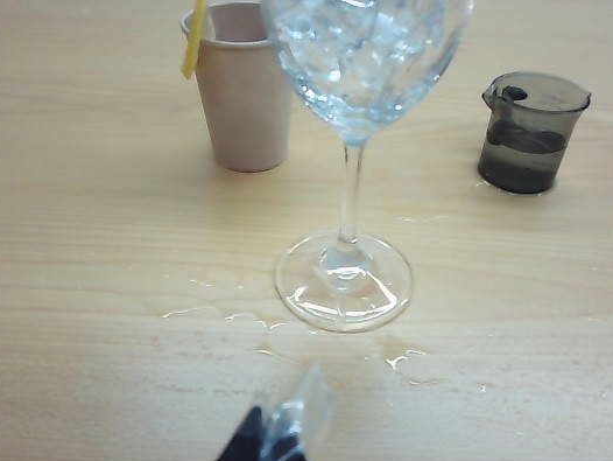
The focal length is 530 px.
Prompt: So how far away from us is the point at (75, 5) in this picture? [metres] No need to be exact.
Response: 0.63 metres

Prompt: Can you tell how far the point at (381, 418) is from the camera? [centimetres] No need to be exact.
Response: 22 centimetres

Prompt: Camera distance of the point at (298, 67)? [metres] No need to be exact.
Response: 0.19 metres

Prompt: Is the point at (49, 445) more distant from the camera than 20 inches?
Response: no

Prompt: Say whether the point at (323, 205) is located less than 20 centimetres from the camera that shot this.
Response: no

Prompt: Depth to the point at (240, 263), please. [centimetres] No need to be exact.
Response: 29 centimetres

